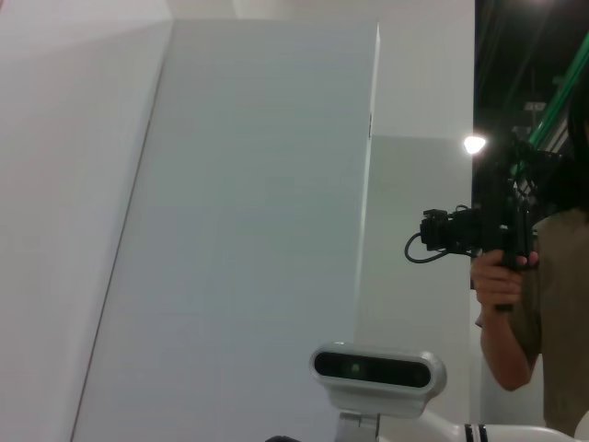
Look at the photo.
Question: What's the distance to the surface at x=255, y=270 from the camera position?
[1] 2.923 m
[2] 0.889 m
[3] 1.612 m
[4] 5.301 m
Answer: 2

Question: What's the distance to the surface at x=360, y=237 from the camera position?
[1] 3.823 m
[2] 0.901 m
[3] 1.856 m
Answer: 2

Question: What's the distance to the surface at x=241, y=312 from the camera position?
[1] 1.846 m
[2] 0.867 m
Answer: 2

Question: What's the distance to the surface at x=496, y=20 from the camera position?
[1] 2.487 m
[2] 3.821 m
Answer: 2

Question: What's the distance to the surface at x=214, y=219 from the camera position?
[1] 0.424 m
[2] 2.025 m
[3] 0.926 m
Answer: 3

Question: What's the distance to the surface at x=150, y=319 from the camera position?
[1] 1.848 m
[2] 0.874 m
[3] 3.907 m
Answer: 2

